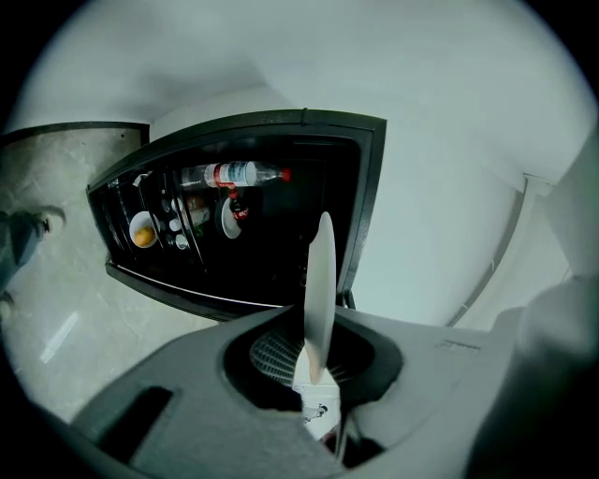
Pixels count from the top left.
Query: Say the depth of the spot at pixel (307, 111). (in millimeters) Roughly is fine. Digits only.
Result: 150
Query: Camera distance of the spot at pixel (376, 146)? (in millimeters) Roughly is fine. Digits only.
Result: 162
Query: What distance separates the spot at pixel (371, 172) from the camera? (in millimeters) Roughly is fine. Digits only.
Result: 180
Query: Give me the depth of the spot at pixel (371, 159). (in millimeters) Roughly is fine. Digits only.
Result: 172
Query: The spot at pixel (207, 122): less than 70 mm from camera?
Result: nope
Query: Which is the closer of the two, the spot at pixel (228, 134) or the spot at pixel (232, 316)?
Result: spot at pixel (228, 134)
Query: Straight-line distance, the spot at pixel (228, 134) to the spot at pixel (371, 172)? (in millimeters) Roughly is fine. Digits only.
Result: 217
